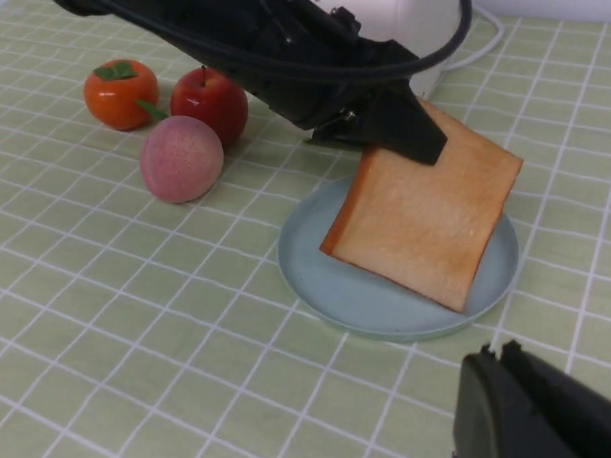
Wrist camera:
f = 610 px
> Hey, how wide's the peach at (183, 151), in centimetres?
7.5 centimetres
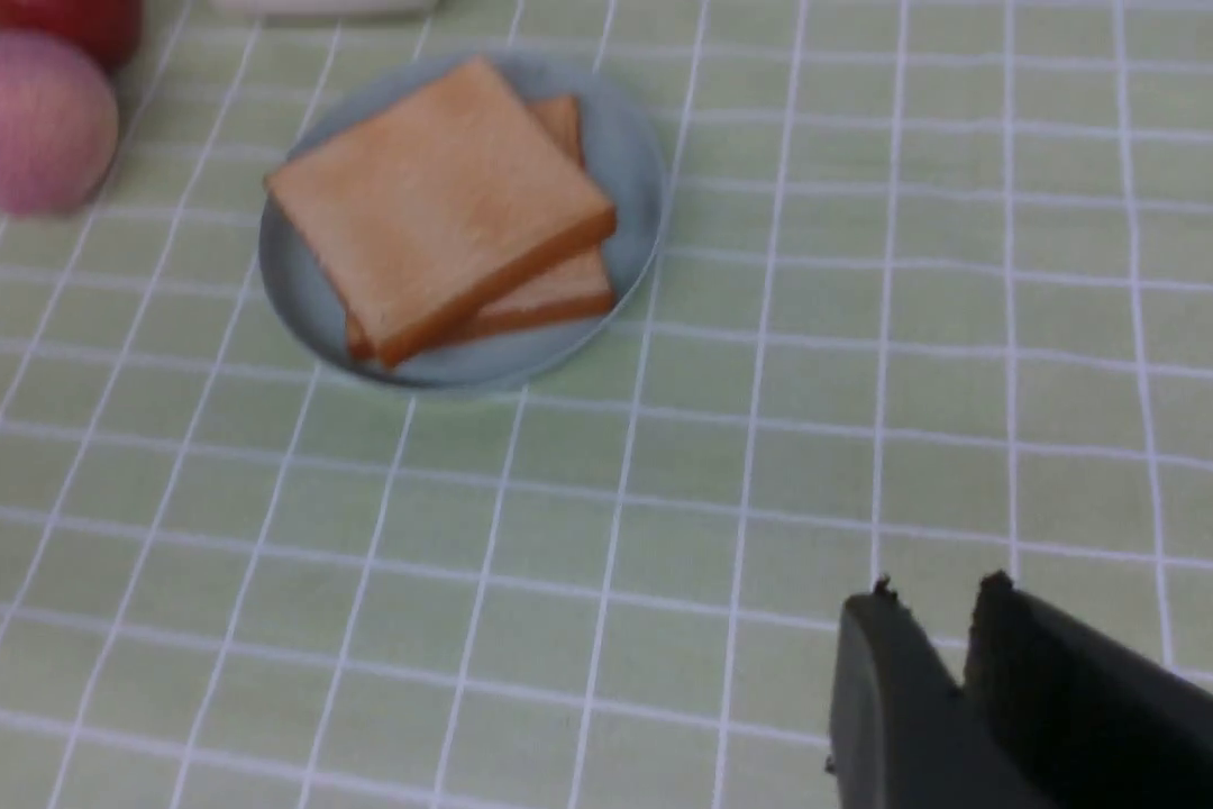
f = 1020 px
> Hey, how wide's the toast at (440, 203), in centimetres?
11.7 centimetres
